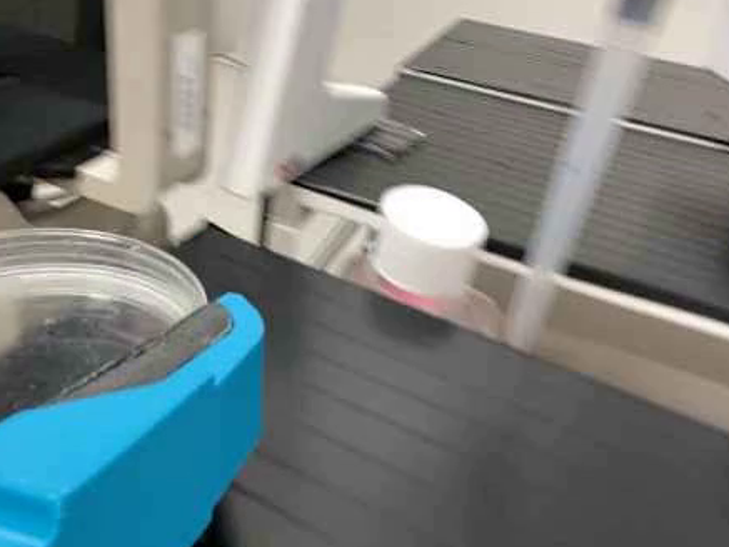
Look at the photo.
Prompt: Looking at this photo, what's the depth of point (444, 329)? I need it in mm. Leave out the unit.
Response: 271

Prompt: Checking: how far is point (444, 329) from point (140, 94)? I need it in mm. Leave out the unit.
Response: 140

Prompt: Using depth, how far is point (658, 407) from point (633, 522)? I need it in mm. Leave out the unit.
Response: 55

